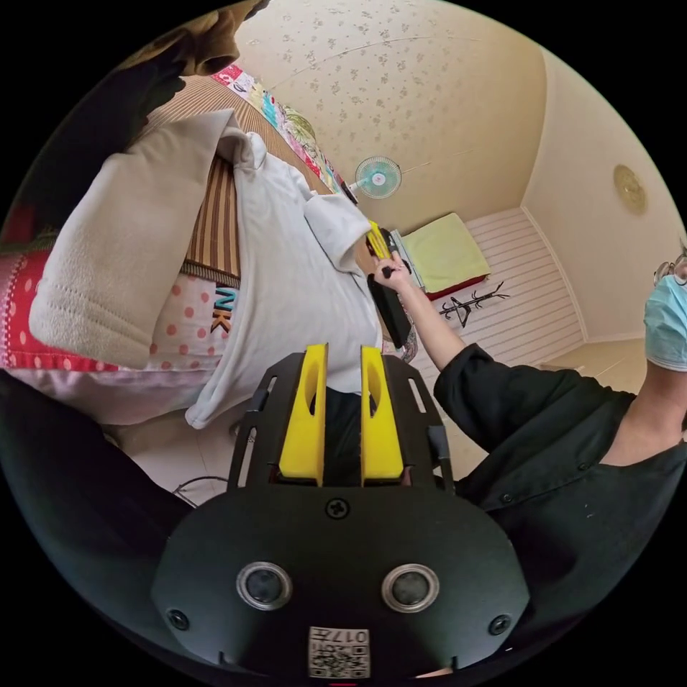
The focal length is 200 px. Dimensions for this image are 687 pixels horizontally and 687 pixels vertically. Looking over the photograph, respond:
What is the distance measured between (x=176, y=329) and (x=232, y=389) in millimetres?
115

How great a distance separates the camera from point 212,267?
0.596 ft

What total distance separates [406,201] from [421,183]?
0.320 meters

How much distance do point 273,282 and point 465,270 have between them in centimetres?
284.2

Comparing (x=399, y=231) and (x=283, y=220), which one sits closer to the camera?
(x=283, y=220)

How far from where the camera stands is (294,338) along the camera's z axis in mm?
301

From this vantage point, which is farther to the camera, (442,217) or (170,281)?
(442,217)

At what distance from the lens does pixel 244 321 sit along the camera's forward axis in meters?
0.215

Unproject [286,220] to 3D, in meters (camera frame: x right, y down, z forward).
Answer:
(-0.116, -0.250, 0.361)

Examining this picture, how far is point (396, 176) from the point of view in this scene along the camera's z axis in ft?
4.621

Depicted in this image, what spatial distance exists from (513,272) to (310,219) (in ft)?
10.834

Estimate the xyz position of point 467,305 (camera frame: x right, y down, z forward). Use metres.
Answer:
(1.715, -0.542, 2.480)

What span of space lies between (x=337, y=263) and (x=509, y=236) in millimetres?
3503

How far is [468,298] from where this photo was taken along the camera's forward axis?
8.384ft

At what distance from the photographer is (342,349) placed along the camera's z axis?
0.449 meters

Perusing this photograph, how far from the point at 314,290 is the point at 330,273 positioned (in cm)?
12.8

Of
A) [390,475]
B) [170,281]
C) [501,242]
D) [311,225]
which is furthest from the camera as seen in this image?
[501,242]

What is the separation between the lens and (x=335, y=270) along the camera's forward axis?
0.515 metres

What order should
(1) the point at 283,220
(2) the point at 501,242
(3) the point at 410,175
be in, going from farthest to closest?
(2) the point at 501,242, (3) the point at 410,175, (1) the point at 283,220

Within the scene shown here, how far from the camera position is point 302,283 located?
1.118 ft

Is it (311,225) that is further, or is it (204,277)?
(311,225)

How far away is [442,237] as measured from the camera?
8.025 ft

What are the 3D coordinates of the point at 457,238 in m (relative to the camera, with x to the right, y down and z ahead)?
(1.586, -1.480, 2.348)
